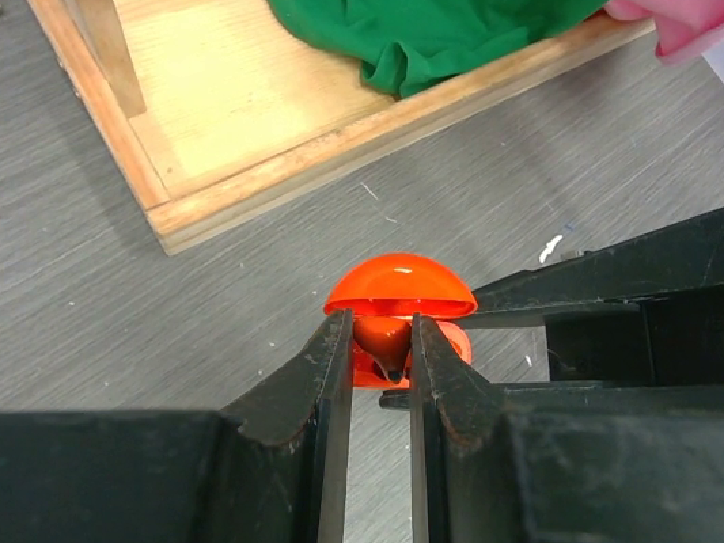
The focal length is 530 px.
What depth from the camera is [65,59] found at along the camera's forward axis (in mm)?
304

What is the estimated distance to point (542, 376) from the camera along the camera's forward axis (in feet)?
1.262

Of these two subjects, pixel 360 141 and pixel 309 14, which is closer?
pixel 360 141

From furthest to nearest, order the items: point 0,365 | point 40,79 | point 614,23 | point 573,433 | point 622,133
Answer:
point 622,133 → point 614,23 → point 40,79 → point 0,365 → point 573,433

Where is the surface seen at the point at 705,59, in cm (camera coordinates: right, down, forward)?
(34.5, -21.3, 51.1)

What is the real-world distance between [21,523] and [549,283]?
6.16 inches

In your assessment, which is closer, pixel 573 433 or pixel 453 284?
pixel 573 433

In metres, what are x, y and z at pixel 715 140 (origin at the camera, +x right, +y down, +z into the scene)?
(0.333, -0.123, 0.481)

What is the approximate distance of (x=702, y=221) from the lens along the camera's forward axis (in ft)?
0.477

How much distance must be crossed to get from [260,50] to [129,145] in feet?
0.445

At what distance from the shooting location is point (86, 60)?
30.6cm

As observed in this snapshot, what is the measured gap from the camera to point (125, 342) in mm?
327

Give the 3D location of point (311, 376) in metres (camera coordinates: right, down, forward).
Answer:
(-0.009, 0.019, 0.097)

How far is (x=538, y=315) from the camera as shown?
175 millimetres

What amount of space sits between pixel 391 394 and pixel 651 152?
1.314 ft

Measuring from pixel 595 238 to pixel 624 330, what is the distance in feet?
0.861

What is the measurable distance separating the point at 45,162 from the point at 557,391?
13.09 inches

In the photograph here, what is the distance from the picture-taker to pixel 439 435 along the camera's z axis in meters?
0.070

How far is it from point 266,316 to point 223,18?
219 mm

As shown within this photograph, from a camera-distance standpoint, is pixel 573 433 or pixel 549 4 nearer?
pixel 573 433

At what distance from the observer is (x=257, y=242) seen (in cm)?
35.9

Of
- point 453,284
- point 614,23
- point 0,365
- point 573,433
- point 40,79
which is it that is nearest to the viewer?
point 573,433

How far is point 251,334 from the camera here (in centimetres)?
34.5
